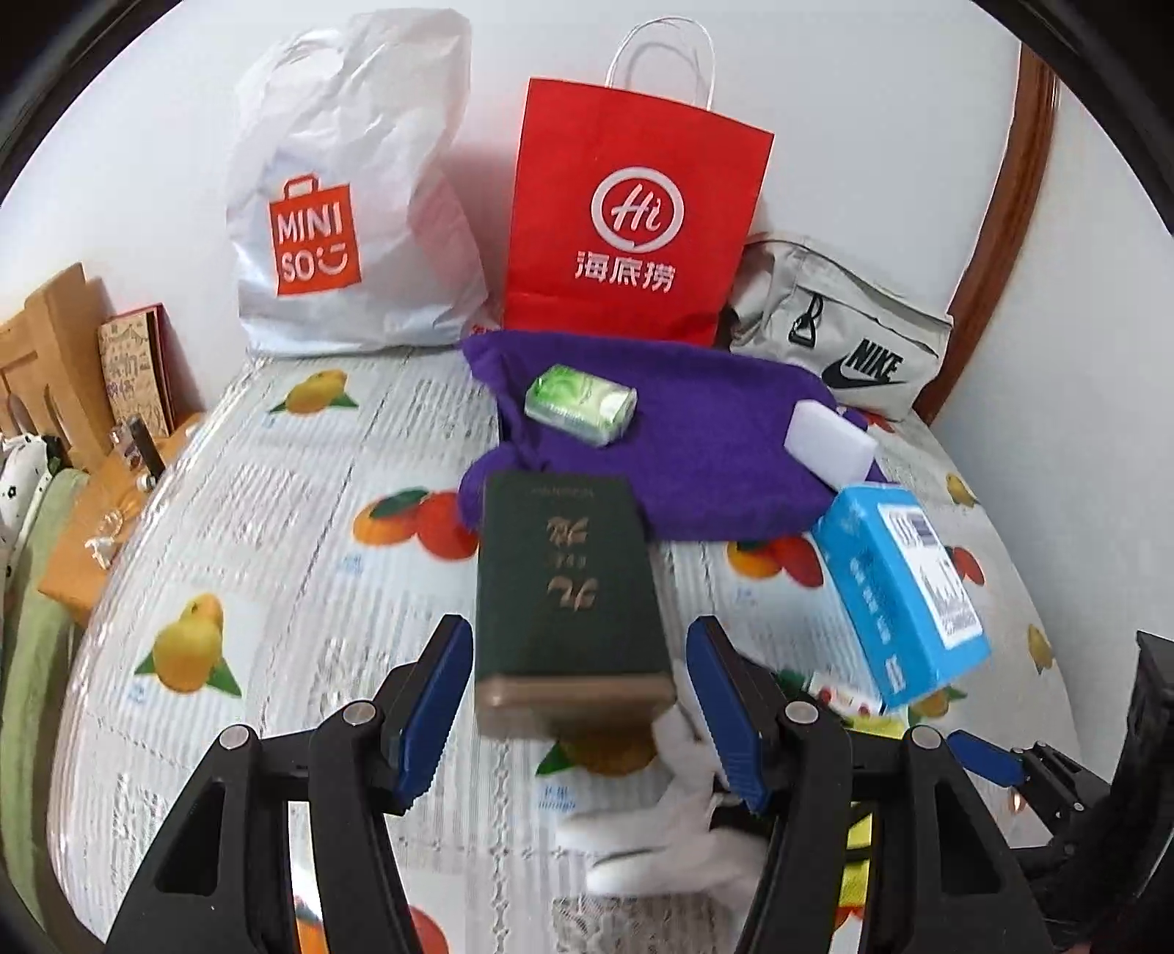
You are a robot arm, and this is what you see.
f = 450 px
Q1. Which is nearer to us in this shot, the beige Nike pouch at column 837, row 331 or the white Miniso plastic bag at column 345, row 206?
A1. white Miniso plastic bag

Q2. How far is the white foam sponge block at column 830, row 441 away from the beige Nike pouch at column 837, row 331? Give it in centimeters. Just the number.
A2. 18.4

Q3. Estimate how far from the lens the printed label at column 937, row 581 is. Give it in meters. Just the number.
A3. 0.233

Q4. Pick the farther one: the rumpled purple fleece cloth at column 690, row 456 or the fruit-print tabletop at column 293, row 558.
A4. rumpled purple fleece cloth

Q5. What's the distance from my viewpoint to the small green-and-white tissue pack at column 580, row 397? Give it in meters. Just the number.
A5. 0.333

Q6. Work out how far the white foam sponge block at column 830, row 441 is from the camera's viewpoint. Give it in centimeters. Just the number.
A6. 33.6

